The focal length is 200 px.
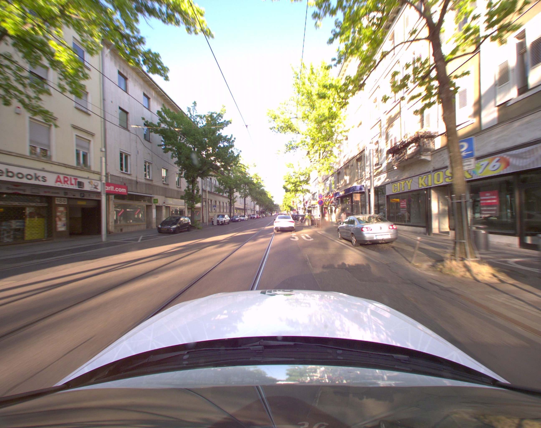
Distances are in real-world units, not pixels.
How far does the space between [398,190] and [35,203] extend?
81.0 feet

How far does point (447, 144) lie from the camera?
17.9 ft

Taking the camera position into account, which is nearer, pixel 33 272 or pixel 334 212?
pixel 33 272

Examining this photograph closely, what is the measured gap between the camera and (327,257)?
23.2 feet

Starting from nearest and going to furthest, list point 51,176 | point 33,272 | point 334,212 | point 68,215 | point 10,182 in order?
point 33,272 < point 10,182 < point 51,176 < point 68,215 < point 334,212

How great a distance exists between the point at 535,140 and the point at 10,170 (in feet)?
68.5

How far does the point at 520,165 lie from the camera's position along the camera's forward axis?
6863 mm

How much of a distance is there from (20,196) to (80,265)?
8.95 meters

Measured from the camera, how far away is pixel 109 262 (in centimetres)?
735

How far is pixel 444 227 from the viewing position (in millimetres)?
11104

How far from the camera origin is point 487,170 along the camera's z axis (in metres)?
8.04

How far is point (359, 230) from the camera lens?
9.05m

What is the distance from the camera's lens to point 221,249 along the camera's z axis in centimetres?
922

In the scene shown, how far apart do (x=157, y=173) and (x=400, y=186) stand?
80.9 feet

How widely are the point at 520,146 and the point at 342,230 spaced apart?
23.9 ft

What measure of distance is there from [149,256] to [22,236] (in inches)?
392

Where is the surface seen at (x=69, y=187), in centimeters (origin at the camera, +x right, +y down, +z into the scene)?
(-1225, -146, 1211)

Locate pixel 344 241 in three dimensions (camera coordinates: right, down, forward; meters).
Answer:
(3.81, 1.54, 11.06)

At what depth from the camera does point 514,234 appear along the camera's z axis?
7.27 metres

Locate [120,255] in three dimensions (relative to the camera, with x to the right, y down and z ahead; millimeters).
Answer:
(-6701, 1819, 8847)

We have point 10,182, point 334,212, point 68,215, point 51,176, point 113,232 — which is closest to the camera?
point 10,182

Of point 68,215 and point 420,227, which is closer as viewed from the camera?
point 420,227

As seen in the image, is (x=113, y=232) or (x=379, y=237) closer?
(x=379, y=237)
